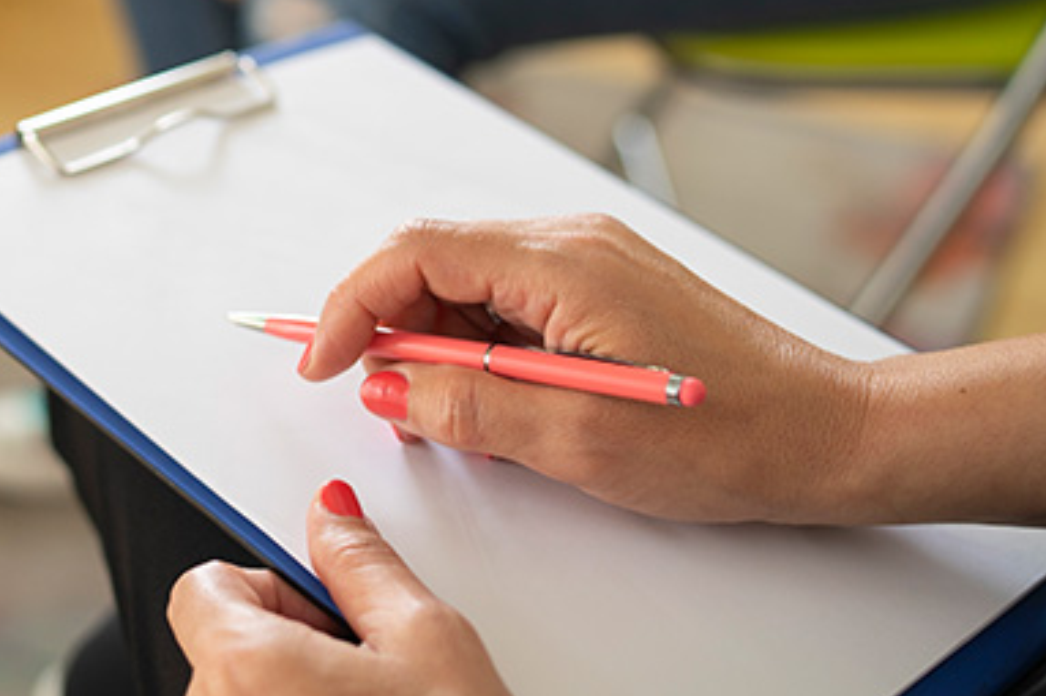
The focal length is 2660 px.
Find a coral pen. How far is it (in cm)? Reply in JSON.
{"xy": [503, 361], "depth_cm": 89.3}
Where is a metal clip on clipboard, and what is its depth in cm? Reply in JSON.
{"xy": [146, 113], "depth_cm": 105.6}
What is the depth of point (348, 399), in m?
0.940
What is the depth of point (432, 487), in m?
0.905
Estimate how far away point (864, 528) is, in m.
0.909
